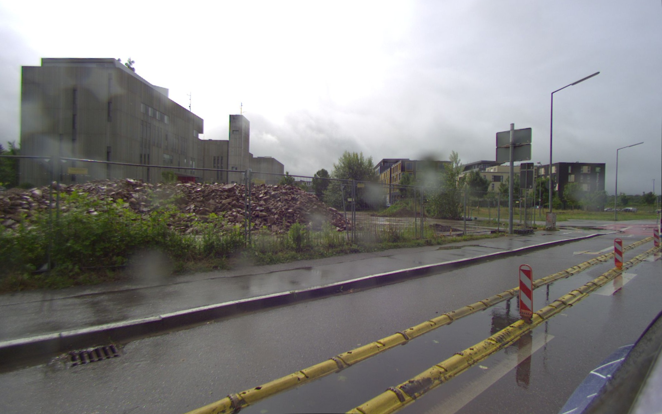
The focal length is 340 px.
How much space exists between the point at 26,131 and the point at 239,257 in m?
76.0

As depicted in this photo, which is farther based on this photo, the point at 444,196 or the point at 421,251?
the point at 444,196

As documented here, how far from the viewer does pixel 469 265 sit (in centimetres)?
909

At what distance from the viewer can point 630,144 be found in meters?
40.1

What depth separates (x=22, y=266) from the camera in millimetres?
5429

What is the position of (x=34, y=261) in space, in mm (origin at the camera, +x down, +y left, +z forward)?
(928, 4822, 5659)

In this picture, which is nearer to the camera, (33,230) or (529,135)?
(33,230)

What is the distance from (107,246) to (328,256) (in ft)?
15.6

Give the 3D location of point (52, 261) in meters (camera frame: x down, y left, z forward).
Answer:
(0.96, 4.70, 5.87)

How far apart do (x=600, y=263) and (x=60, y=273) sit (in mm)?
12870

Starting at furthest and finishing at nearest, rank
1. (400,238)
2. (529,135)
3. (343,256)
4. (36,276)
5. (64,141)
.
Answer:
(64,141) → (529,135) → (400,238) → (343,256) → (36,276)

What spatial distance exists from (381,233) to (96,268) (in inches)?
303

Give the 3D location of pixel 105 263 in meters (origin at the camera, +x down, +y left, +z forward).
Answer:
(1.05, 4.00, 6.19)

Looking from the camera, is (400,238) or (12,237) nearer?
(12,237)

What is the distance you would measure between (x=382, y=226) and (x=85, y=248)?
7954 millimetres

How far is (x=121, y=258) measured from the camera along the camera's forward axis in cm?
624

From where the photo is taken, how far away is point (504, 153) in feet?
55.2

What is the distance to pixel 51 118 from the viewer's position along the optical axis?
201 ft

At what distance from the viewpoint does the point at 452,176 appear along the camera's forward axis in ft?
108

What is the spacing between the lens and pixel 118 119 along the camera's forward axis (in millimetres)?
61342

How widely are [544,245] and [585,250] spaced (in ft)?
4.40

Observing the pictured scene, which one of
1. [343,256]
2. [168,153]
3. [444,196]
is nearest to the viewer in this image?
[343,256]

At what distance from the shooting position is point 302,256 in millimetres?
8355
